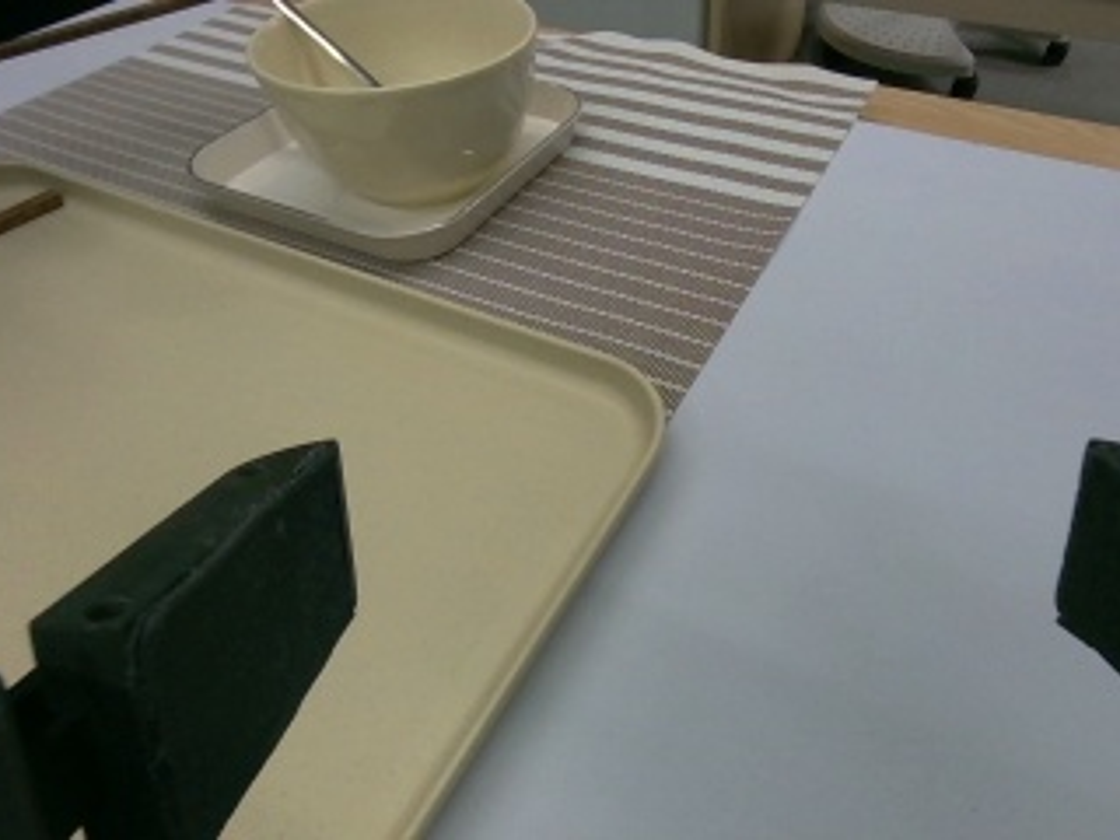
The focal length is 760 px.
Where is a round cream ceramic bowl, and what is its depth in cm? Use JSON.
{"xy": [411, 138], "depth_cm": 30.1}
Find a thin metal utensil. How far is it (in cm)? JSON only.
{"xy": [313, 33], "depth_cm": 33.5}
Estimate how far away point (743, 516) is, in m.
0.229
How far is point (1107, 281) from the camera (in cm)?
30.3
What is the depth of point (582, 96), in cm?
42.6
